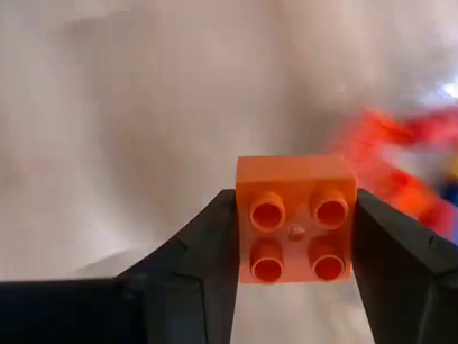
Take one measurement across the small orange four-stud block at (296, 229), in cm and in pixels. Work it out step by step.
True size ≈ 3.4 cm
Opposite edges: (296, 155), (296, 281)
Size in the image = 281 − 155 = 126 px
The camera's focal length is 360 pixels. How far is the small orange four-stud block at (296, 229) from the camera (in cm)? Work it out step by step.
Depth = focal length × true size / size in the image = 360 × 3.4 / 126 = 9.7 cm
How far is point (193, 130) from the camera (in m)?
0.25
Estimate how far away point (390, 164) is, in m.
0.27
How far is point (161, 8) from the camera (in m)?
0.24
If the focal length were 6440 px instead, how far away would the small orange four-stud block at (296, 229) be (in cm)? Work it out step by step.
Depth = focal length × true size / size in the image = 6440 × 3.4 / 126 = 173.8 cm
